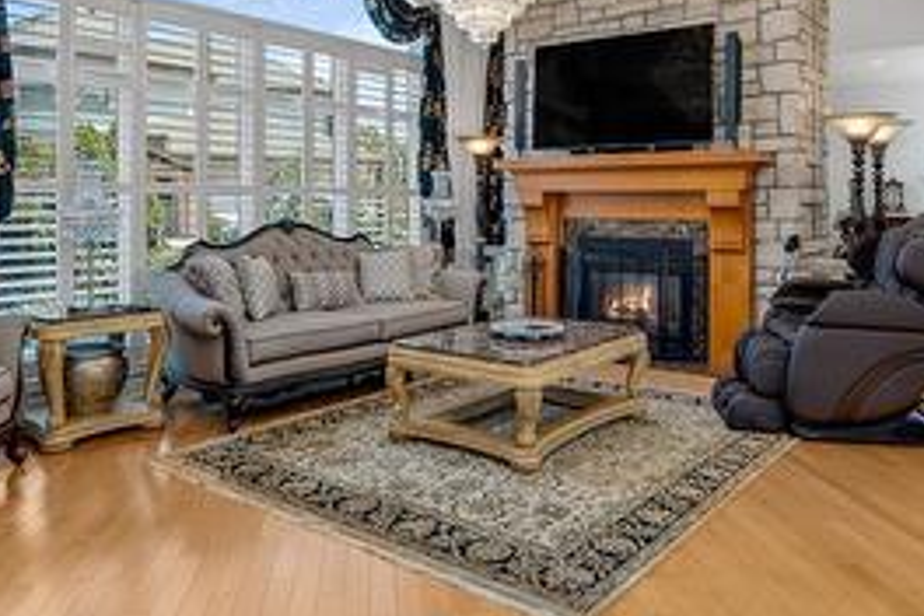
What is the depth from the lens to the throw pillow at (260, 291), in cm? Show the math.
Opposite edges: (250, 254), (265, 318)
Real size across the line of sight ~ 40.1 cm
Size in pixels = sqrt((265 - 250)**2 + (318 - 254)**2) = 66 px
Focal length ~ 790 px
Distance from the camera = focal length * real size / size in pixels = 790 * 40.1 / 66 = 480.0 cm
